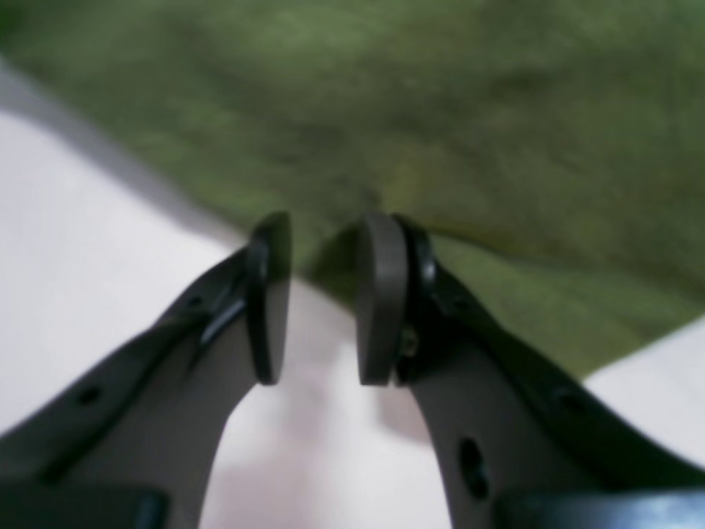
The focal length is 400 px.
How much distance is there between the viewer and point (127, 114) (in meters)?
0.129

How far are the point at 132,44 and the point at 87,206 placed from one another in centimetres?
5.6

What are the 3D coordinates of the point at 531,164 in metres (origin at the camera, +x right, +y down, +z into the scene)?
(0.056, -0.031, 0.128)

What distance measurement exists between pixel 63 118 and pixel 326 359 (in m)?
0.120

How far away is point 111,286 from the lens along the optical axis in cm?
13.1

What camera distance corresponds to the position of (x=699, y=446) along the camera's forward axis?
124 mm

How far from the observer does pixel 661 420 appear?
124 millimetres

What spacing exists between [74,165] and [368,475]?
0.144 m

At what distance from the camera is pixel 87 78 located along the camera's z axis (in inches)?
5.07

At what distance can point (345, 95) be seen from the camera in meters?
0.123

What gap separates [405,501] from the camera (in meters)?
0.132

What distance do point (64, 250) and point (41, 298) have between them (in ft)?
0.066

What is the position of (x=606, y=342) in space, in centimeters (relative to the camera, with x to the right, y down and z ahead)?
(7.7, 2.4, 12.5)

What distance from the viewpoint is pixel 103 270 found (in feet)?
0.430

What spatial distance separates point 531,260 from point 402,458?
0.076 metres

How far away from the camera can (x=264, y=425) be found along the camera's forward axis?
0.436ft

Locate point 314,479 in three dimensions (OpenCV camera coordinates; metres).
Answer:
(-0.013, 0.073, 0.134)

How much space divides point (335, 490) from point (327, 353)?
0.048 m
